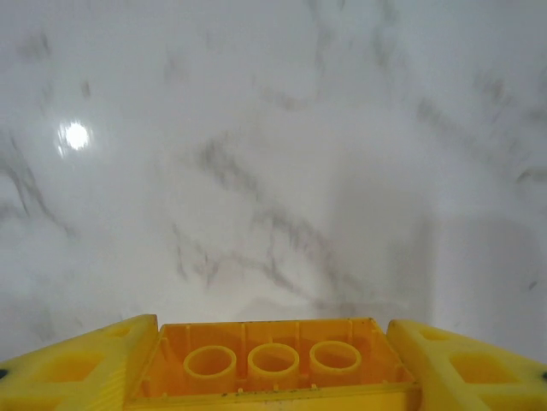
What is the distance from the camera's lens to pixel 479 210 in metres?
0.15

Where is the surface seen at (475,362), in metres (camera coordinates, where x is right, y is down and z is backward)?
(0.042, 0.032, -0.070)

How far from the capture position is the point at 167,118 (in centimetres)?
14.3

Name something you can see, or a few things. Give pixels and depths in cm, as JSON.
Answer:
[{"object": "orange-yellow lego", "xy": [273, 364], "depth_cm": 8.6}]

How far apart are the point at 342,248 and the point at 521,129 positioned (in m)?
0.10

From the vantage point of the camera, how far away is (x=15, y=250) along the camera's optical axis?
14.1 centimetres

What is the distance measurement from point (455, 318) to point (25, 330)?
188mm

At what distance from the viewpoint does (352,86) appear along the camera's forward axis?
5.79 inches

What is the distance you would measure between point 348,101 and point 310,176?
0.04 m

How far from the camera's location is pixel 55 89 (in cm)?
14.0

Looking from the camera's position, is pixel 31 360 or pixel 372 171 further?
pixel 372 171

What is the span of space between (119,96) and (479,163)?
0.16 meters

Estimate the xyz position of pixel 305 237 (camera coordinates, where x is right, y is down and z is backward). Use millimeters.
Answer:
(14, 13, -147)

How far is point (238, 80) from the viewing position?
144 millimetres

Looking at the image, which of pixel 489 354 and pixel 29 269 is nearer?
pixel 489 354

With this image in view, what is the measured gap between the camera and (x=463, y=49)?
5.89 inches

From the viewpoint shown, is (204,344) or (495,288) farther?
(495,288)

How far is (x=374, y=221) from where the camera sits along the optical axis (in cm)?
14.9
